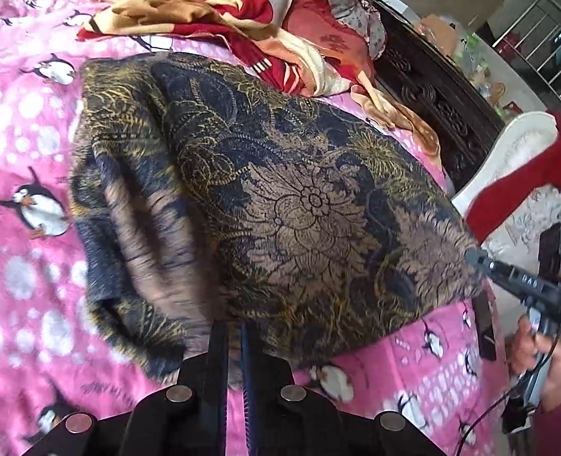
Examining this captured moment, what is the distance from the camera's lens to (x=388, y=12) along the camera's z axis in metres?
1.204

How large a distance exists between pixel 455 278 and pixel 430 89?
1.141 metres

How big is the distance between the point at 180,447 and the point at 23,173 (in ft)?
0.649

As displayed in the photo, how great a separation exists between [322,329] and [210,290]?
3.74 inches

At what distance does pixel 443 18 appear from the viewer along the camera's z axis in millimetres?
1397

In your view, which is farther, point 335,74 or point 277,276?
point 335,74

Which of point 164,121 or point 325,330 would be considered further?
point 325,330

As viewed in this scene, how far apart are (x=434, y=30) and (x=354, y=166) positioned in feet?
5.108

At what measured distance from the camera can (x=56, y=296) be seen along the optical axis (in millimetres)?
140

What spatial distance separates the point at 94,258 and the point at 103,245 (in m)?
0.010

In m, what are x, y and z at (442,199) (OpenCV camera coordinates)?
(0.223, -0.043, 0.403)

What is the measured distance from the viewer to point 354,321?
0.258 meters

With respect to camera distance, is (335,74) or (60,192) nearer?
(60,192)

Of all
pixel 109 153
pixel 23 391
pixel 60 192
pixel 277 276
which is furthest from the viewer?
pixel 277 276

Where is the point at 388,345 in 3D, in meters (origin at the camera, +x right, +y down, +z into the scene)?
(0.109, 0.112, 0.289)

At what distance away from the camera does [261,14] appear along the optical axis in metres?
0.366

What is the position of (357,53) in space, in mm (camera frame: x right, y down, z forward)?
(264, -565, 916)

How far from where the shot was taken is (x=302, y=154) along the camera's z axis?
0.298 m

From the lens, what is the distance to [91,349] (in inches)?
5.60

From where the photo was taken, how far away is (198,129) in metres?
0.221

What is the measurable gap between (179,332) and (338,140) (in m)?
0.265

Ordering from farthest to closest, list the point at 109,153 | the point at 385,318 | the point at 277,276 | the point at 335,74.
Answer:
the point at 335,74, the point at 385,318, the point at 277,276, the point at 109,153

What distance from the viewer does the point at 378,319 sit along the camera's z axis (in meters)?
0.279
